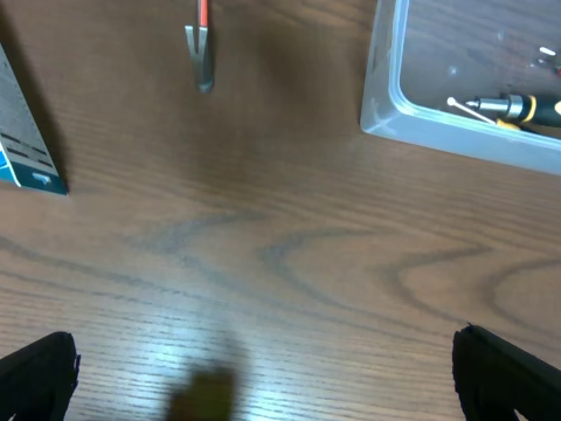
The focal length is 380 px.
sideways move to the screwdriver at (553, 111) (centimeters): 26.7 to the right
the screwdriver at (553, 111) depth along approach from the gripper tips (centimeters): 28.6
